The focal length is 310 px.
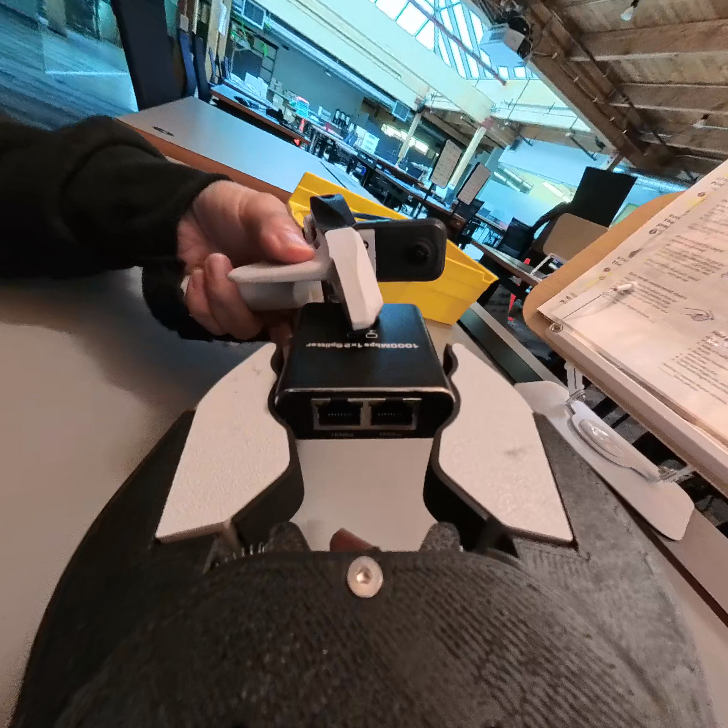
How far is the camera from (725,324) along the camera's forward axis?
287mm

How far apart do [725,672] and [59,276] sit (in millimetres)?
545

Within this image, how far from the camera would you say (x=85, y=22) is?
393.0 centimetres

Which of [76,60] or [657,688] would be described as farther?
[76,60]

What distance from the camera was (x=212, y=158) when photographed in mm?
620

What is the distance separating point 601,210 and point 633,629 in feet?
6.88

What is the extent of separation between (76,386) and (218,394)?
140 millimetres

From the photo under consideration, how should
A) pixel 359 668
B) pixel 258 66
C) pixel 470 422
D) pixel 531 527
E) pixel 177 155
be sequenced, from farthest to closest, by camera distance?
pixel 258 66, pixel 177 155, pixel 470 422, pixel 531 527, pixel 359 668

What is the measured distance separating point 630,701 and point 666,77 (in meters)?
7.41

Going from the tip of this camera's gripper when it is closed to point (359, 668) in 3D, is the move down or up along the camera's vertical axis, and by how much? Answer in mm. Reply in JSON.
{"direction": "down", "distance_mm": 49}

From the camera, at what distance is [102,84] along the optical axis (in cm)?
423.7

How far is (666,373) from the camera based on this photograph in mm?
291

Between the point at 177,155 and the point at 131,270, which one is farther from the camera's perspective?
the point at 177,155

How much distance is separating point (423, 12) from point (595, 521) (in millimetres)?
7375

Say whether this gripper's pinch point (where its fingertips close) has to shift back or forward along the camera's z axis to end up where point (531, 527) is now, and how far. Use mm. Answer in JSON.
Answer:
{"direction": "back", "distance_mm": 84}

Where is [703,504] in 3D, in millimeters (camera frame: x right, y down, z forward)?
(1749, 725, 1571)

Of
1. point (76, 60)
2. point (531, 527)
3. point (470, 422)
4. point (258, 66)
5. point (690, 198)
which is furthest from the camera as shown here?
point (258, 66)

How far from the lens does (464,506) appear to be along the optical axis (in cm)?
6.6

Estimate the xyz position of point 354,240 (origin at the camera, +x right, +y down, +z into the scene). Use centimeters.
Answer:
(-0.4, -5.1, 12.7)

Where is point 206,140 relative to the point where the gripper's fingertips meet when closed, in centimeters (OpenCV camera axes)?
(-38.0, -53.4, 59.4)

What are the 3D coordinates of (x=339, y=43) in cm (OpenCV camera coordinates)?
(-40.0, -516.3, 492.5)

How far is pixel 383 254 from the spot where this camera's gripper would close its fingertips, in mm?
115

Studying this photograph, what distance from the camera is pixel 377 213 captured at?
55.3 centimetres

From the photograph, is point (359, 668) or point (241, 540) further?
point (241, 540)

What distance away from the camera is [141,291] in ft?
0.84

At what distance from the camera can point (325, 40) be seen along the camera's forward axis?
4885mm

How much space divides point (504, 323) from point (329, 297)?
296.0 cm
